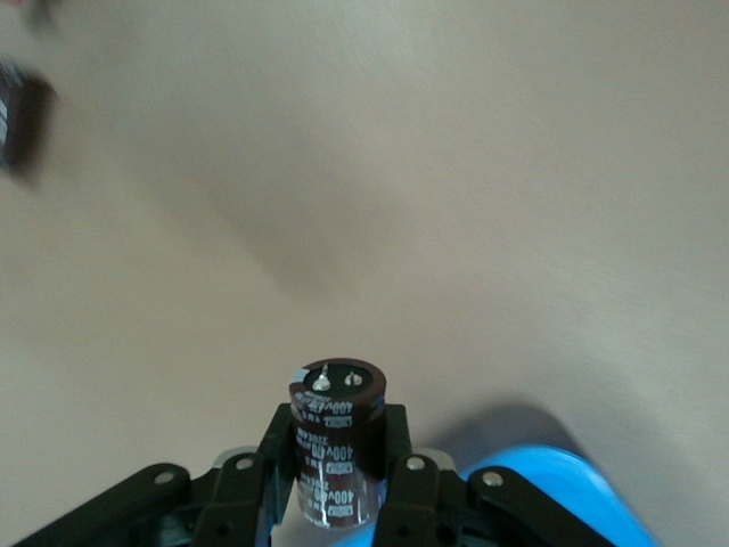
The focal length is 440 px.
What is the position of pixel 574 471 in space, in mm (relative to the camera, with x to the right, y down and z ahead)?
(108, 101, 228)

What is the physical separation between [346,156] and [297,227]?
0.050 meters

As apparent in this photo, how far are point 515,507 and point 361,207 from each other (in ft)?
0.596

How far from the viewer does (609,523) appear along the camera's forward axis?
0.243m

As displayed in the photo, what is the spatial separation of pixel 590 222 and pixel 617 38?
0.090 metres

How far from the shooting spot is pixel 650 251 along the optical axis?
23.1 cm

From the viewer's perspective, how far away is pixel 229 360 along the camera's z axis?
28.7cm

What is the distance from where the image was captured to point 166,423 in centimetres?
30.6

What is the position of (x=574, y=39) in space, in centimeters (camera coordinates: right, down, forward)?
(10.2, -11.8, 21.6)

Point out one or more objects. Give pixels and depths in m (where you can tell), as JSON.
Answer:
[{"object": "dark cylindrical capacitor", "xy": [336, 438], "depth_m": 0.124}, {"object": "blue tray", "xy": [570, 491]}]

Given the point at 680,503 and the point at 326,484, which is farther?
the point at 680,503

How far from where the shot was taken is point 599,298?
24.1 cm

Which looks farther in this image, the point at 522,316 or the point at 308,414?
the point at 522,316

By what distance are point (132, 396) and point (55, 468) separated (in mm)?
100

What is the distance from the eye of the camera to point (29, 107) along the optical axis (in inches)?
10.69

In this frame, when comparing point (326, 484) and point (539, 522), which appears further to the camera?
point (326, 484)

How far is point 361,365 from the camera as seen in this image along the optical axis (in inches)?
5.58

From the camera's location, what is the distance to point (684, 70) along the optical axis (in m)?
0.211
